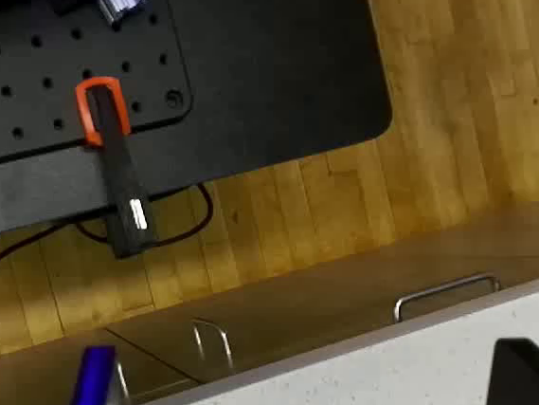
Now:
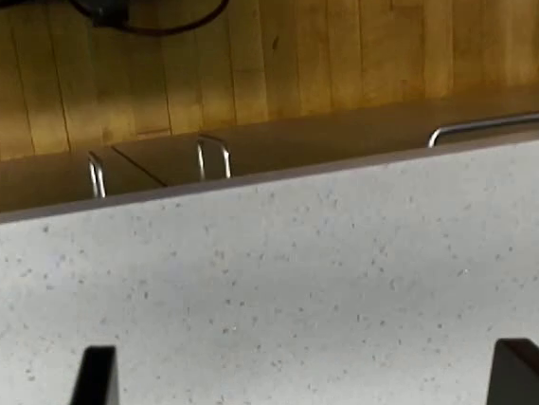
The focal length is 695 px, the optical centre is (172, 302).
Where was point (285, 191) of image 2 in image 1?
[296, 379]
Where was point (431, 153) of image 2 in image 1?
[403, 330]
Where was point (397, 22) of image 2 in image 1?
[337, 185]
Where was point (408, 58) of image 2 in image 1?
[352, 214]
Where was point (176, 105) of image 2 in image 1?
[155, 280]
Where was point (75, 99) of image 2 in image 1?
[64, 288]
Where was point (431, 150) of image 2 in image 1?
[402, 326]
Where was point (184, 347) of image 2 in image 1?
out of view
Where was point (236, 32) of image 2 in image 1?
[199, 212]
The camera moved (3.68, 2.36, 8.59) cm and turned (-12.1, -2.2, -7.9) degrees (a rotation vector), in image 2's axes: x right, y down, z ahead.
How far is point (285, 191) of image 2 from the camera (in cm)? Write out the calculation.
In image 1: (296, 379)
Lens distortion: small
Corrected for the turn = (296, 379) rotated by (12.1, 2.2, 7.9) degrees = (322, 250)
Parallax in y = 250 - 191 = 59 px
Pixels from centre = 250 - 302 = -52 px
Depth = (focal length * move down - pixels from centre * move ahead) / parallax = (695 * 2.36 - (-52) * 8.59) / 59 = (1640.2 - (-446.68)) / 59 = 2086.88 / 59 = 35.4 cm
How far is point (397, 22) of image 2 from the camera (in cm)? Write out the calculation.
In image 1: (337, 185)
Lens distortion: small
Corrected for the turn = (337, 185) rotated by (12.1, 2.2, 7.9) degrees = (402, 53)
Parallax in y = 53 - 22 = 31 px
Pixels from centre = 53 - 302 = -249 px
Depth = (focal length * move down - pixels from centre * move ahead) / parallax = (695 * 2.36 - (-249) * 8.59) / 31 = (1640.2 - (-2138.91)) / 31 = 3779.11 / 31 = 121.9 cm
